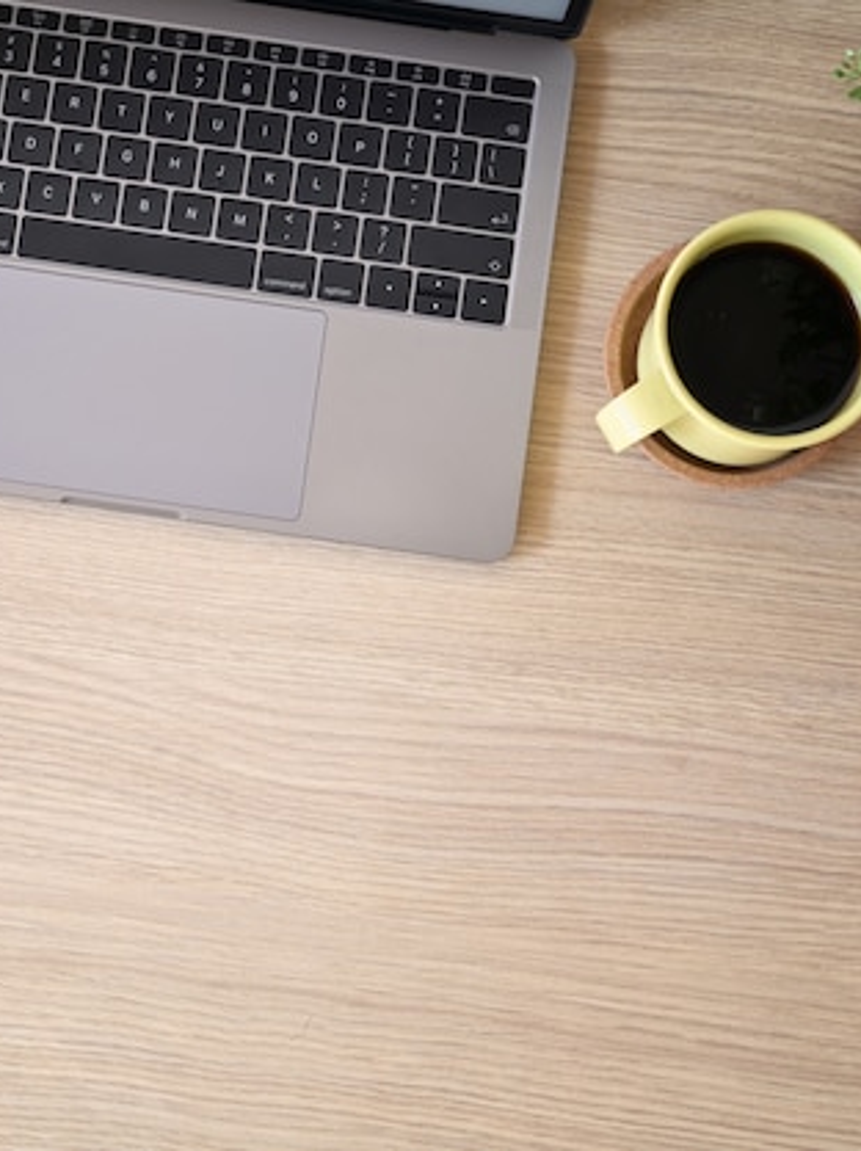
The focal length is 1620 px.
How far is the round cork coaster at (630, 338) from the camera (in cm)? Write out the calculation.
Edges: (640, 271), (790, 477)
Actual size: about 12.7 cm
Size in the image = sqrt((790 - 640)^2 + (477 - 271)^2) = 255 px
Depth = focal length * actual size / size in the image = 1620 * 12.7 / 255 = 80.7 cm
